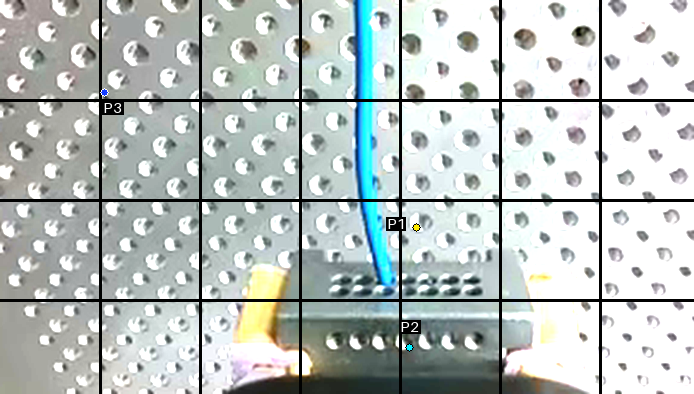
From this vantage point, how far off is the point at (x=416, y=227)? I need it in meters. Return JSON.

{"estimate_m": 0.306}

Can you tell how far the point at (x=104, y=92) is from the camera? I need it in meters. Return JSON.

{"estimate_m": 0.284}

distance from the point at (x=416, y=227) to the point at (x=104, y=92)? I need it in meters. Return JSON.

{"estimate_m": 0.135}

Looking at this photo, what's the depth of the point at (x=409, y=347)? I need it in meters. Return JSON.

{"estimate_m": 0.113}

